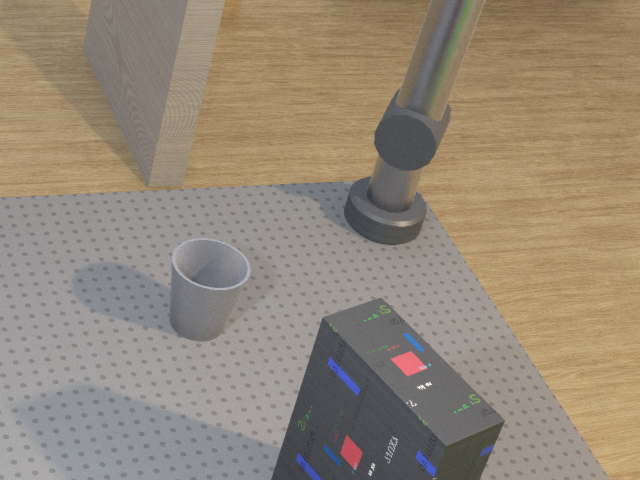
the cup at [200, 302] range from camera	5 ft
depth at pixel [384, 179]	6 ft
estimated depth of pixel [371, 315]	5 ft
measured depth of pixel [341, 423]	5 ft
